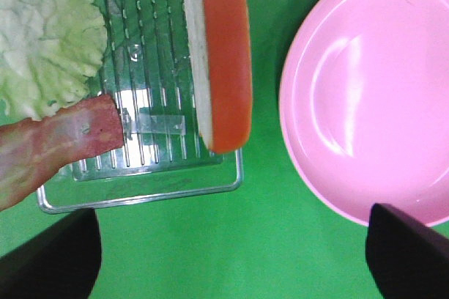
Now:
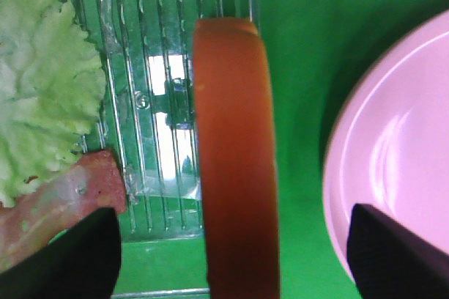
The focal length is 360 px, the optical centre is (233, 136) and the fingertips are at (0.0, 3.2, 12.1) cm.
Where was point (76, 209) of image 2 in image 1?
[81, 146]
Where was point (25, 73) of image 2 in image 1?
[49, 21]
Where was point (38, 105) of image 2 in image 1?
[58, 46]
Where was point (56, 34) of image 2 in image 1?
out of view
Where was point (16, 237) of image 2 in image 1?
[39, 151]
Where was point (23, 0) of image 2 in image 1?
out of view
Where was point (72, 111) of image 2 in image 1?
[81, 58]
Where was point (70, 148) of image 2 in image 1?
[81, 85]
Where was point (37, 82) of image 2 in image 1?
[58, 30]
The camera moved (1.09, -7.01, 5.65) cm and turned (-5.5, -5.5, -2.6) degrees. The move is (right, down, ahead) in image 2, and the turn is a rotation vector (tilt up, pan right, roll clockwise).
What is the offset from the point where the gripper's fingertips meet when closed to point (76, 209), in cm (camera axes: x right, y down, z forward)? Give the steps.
In image 1: (81, 146)
Lens distortion: small
With the camera's turn undone = (81, 146) rotated by (5.5, 5.5, 2.6) degrees = (120, 106)
Disparity in y = 106 − 209 = -103 px
Pixels from centre = 106 − 136 = -30 px
Depth = (focal length × move down − pixels from centre × move ahead) ÷ disparity = (360 × (-7.01) − (-30) × 5.65) ÷ (-103) = (-2523.6 − (-169.5)) ÷ (-103) = -2354.1 ÷ (-103) = 22.9 cm
Right of the camera = (x − centre x) × depth ÷ focal length = (76 − 233) × 22.9 ÷ 360 = -10.0 cm
Down from the camera = (y − centre y) × depth ÷ focal length = (209 − 136) × 22.9 ÷ 360 = 4.6 cm
Offset = (right, down, depth) − fingertips = (-10.0, 4.6, 22.9) − (0.0, 3.2, 12.1) = (-10.0, 1.4, 10.8) cm
Would closing now pinch that exact spot? no
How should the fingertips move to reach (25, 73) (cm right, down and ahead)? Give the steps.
In image 1: (49, 21)
Lens distortion: small
With the camera's turn undone = (49, 21) rotated by (5.5, 5.5, 2.6) degrees = (91, -20)
Disparity in y = -20 − 73 = -93 px
Pixels from centre = -20 − 136 = -156 px
Depth = (focal length × move down − pixels from centre × move ahead) ÷ disparity = (360 × (-7.01) − (-156) × 5.65) ÷ (-93) = (-2523.6 − (-881.4)) ÷ (-93) = -1642.2 ÷ (-93) = 17.7 cm
Right of the camera ≈ -10.1 cm
Down from the camera ≈ -3.0 cm
Offset = (right, down, depth) − fingertips = (-10.1, -3.0, 17.7) − (0.0, 3.2, 12.1) = (-10.1, -6.2, 5.6) cm
Would closing now pinch that exact spot? no
